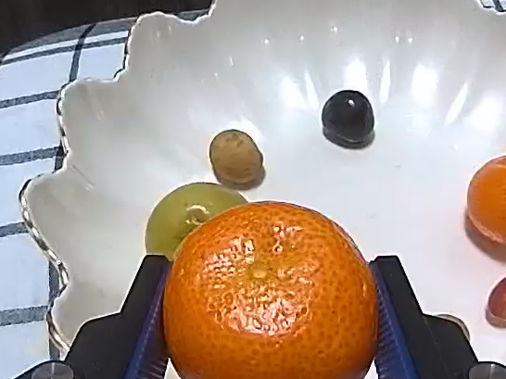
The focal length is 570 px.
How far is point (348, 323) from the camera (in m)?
0.097
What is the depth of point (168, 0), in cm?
81.8
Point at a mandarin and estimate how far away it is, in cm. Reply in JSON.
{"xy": [268, 291], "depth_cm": 9.7}
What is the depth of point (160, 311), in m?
0.102
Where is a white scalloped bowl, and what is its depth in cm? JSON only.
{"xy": [463, 82], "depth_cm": 31.1}
